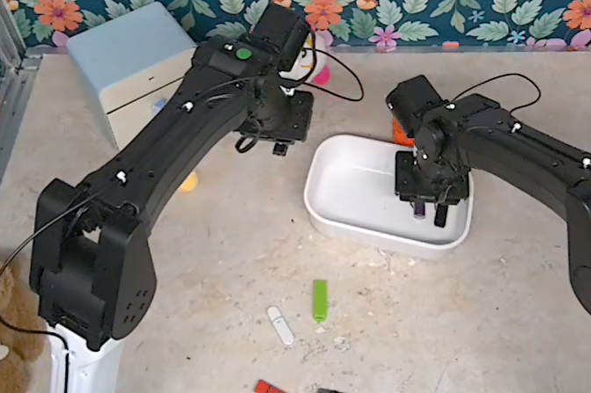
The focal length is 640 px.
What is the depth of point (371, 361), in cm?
87.0
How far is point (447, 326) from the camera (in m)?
0.899
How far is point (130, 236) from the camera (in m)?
0.500
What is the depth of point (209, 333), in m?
0.892
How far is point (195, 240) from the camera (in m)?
0.981
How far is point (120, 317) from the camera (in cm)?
53.7
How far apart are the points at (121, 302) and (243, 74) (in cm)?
24.0
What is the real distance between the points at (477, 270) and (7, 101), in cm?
88.8
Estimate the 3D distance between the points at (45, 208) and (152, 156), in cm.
9.7
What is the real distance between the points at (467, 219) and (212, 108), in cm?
48.6
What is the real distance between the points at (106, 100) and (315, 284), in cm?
41.5
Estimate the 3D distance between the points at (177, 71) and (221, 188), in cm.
20.1
